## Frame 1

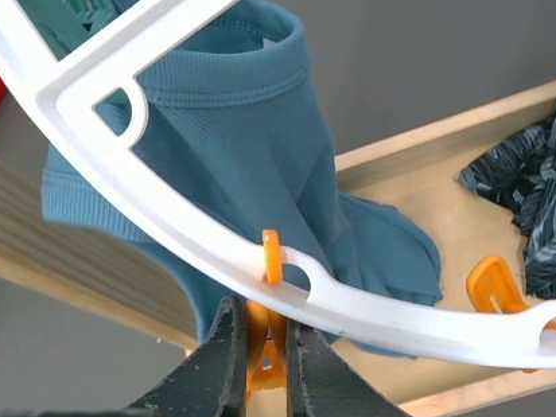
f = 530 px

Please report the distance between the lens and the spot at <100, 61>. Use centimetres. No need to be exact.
12 cm
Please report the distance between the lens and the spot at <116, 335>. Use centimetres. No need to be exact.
52 cm
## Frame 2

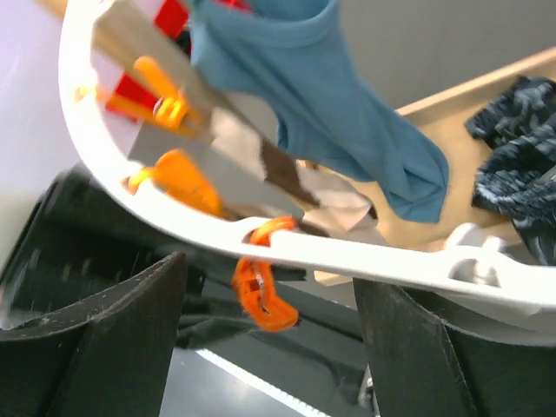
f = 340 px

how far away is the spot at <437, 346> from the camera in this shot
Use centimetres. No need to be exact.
7 cm
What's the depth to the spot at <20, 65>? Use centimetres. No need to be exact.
75 cm
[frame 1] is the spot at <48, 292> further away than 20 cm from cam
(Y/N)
Y
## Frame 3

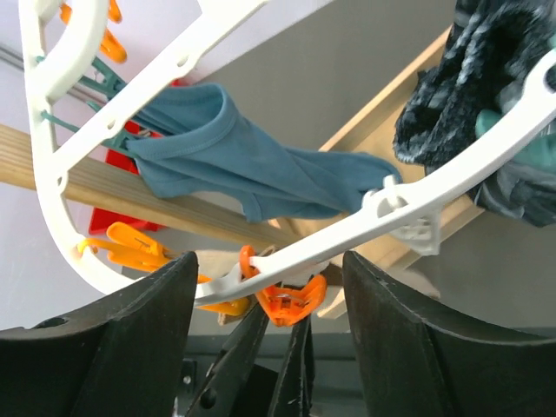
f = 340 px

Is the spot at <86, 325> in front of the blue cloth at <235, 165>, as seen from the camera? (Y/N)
Y
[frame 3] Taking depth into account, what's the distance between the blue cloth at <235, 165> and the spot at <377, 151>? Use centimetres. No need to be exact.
34 cm
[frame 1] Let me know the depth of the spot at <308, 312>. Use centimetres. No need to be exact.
12 cm
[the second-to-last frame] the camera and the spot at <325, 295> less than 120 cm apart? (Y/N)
Y
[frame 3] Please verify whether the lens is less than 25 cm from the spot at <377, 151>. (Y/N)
N
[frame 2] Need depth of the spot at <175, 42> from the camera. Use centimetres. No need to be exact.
97 cm
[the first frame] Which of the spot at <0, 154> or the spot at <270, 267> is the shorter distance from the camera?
The spot at <270, 267>
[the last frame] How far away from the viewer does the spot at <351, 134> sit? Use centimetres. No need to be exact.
59 cm
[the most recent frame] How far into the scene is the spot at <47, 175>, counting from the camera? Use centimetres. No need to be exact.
23 cm
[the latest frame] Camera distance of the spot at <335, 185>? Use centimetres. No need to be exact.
47 cm
